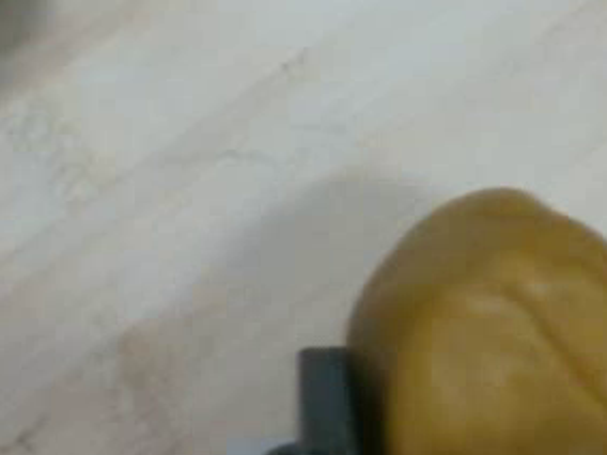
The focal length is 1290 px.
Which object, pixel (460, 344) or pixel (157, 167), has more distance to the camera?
pixel (157, 167)
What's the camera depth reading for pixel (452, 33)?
about 24.8 centimeters
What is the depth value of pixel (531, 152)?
about 24.3 centimeters
